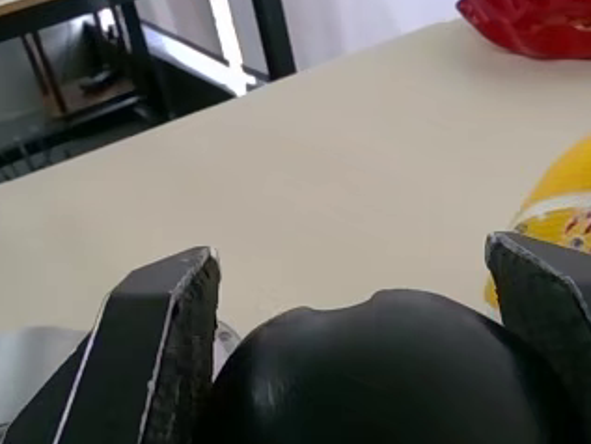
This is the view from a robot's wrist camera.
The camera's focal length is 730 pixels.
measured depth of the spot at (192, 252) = 8.8 cm
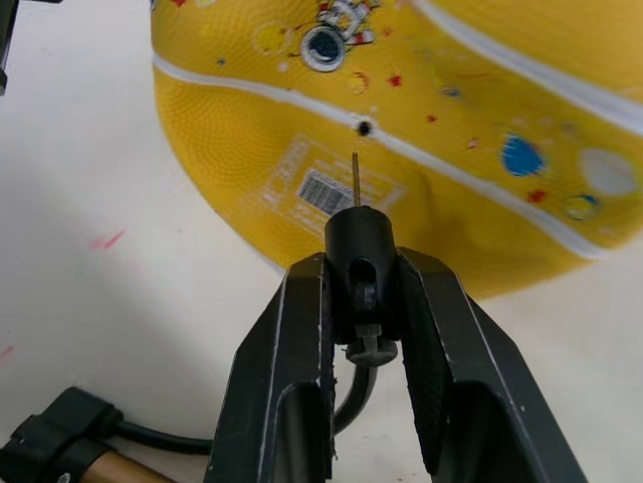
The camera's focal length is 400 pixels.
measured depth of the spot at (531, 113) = 10.2 cm
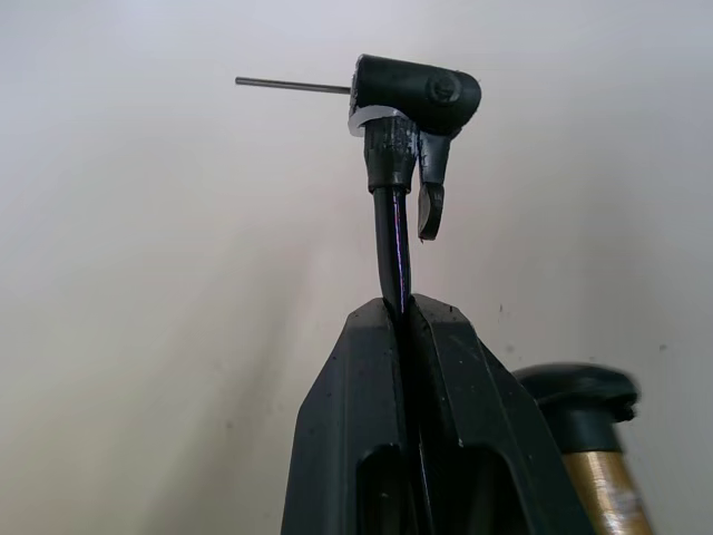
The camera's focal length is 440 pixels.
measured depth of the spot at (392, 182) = 10.0 cm
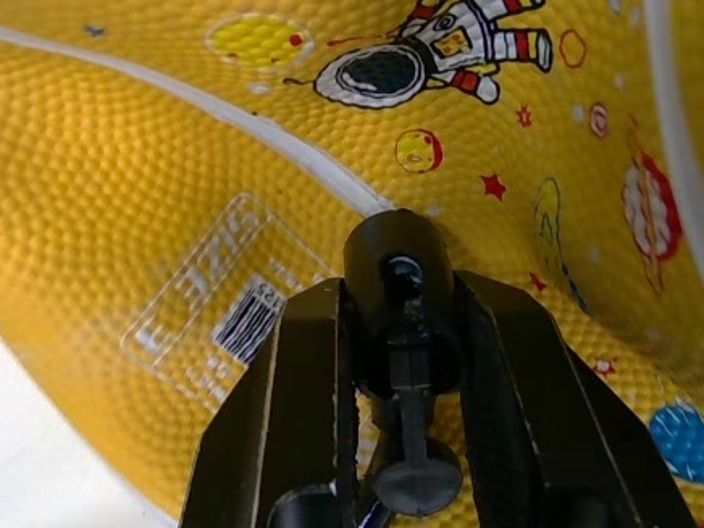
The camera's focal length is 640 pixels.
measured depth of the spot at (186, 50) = 7.8 cm
